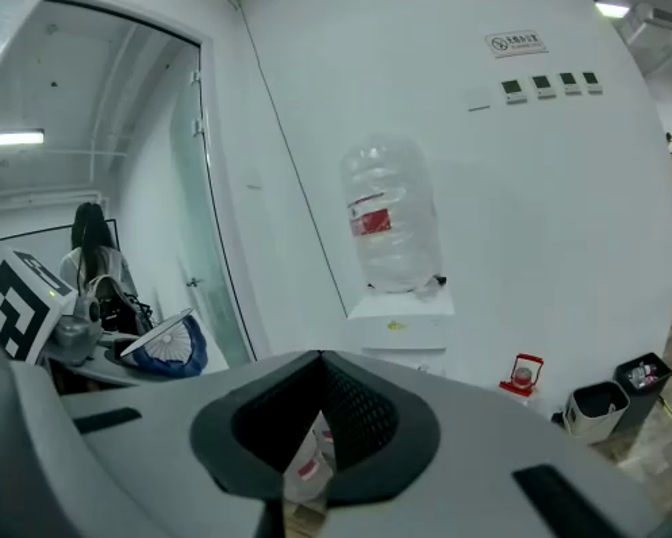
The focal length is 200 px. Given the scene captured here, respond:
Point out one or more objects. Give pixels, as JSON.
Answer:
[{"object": "white water dispenser", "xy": [402, 321]}]

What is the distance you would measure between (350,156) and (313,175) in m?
0.308

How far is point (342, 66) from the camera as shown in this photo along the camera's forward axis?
0.629 m

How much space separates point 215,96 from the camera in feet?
2.253

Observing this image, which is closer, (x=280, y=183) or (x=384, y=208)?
(x=384, y=208)

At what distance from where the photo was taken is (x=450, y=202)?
655 millimetres

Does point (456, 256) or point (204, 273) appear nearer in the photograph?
point (456, 256)

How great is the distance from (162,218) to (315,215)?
1528 millimetres

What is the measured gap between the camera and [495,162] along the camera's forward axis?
21.85 inches

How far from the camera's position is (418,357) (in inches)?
22.85

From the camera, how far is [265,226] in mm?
934

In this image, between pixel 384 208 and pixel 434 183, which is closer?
pixel 384 208

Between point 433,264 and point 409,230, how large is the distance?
12.2 cm

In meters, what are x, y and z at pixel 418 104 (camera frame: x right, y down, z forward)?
(0.316, -0.598, 0.590)

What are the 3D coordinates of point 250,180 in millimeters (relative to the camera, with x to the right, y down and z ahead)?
(-409, -419, 872)

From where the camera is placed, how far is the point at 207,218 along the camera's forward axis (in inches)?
31.21

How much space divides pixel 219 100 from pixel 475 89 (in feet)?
3.670

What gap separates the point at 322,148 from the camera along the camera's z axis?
765 mm
